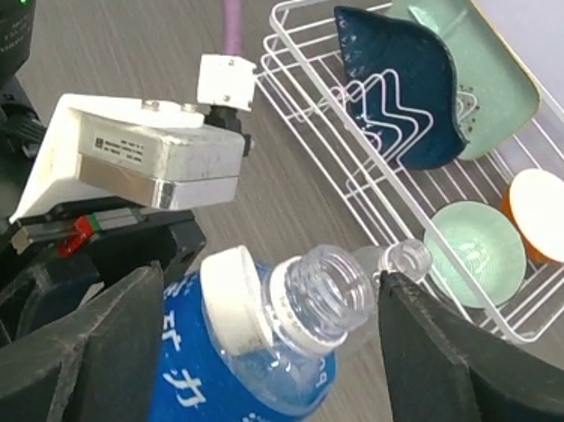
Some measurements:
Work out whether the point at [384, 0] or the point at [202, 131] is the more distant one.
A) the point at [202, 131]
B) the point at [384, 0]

B

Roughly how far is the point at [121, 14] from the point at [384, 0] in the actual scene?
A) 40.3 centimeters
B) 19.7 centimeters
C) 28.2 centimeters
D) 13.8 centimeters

A

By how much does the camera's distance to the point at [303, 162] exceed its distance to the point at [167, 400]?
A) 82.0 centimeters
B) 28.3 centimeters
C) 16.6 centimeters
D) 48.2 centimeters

D

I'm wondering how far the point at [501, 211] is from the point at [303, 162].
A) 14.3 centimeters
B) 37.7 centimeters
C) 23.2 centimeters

C

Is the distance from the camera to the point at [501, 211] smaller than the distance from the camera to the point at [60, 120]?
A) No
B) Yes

A

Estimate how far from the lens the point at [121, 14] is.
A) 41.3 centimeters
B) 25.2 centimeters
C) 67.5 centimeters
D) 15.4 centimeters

C

